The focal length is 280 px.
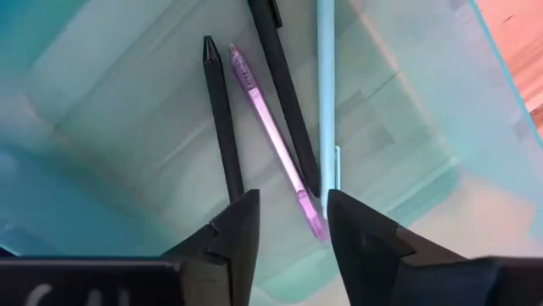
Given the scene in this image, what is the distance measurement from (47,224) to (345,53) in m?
0.191

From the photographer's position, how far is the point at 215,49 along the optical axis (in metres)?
0.145

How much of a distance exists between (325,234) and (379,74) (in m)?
0.114

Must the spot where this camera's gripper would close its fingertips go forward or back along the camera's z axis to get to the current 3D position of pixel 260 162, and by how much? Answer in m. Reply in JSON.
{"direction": "forward", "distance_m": 0.065}

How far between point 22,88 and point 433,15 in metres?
0.226

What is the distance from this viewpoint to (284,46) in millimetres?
150

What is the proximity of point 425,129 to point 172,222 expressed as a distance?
17.7 cm

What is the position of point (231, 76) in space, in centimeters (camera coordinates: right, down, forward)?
(-2.3, -4.4, 15.3)

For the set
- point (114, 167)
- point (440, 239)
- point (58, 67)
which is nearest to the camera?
point (58, 67)

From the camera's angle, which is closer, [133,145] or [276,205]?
[133,145]

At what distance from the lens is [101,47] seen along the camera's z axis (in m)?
0.141

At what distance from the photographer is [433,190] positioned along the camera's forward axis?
0.643 feet

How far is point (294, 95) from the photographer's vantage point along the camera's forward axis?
0.156 m

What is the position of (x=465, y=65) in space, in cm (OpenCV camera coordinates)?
(11.7, -5.5, 16.5)

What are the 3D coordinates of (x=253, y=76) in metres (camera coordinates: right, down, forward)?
(-0.011, -0.044, 0.153)

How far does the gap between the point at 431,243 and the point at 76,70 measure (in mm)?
175

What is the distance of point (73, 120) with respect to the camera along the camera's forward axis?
153 millimetres

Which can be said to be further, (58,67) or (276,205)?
(276,205)

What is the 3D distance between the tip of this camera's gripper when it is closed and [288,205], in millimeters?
79

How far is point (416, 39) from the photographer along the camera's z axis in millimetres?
157

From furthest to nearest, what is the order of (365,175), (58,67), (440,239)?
(440,239), (365,175), (58,67)

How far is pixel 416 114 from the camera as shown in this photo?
0.173m

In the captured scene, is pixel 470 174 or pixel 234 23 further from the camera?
pixel 470 174

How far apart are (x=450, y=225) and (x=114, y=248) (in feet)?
0.783

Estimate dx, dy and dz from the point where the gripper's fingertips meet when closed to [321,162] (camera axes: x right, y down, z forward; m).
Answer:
(0.020, -0.015, 0.062)

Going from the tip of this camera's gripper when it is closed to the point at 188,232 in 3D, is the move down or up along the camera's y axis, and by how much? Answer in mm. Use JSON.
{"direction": "down", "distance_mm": 33}

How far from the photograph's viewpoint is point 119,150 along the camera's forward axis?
162 millimetres
